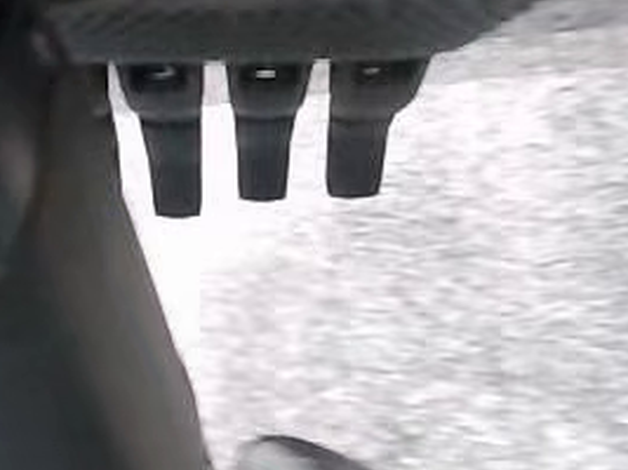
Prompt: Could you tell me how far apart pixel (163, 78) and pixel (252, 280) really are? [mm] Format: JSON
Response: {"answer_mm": 369}

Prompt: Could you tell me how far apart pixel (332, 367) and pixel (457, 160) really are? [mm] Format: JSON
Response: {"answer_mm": 170}

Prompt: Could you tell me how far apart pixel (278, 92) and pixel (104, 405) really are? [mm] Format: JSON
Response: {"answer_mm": 67}

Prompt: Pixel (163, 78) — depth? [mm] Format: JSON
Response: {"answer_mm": 117}

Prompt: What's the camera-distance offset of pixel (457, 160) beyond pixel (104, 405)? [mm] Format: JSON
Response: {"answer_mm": 447}

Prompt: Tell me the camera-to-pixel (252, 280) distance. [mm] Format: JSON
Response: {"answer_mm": 481}

